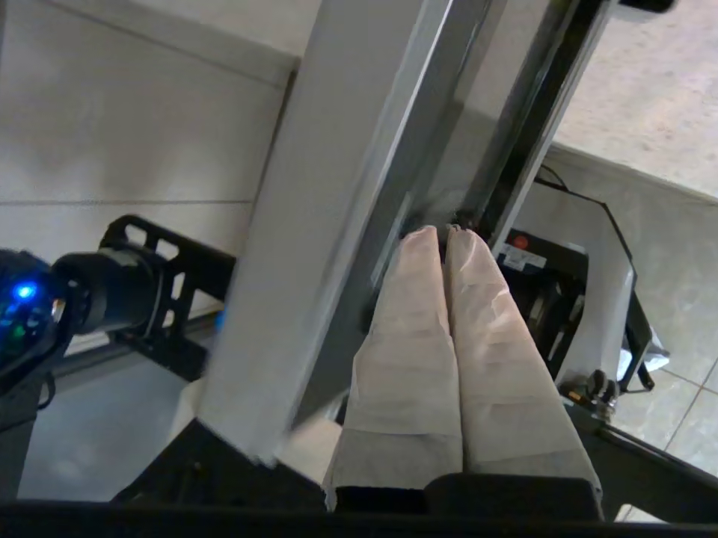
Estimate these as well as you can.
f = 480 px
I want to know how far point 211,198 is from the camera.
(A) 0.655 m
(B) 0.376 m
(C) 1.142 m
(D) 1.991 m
(C) 1.142 m
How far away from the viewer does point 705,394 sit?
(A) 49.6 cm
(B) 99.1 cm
(B) 99.1 cm
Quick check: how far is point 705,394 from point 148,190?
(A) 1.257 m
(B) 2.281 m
(A) 1.257 m
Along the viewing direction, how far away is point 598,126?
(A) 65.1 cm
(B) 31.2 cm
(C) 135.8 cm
(B) 31.2 cm
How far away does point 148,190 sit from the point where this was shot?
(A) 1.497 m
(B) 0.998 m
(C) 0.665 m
(B) 0.998 m
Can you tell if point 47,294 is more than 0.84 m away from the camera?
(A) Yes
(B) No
(B) No
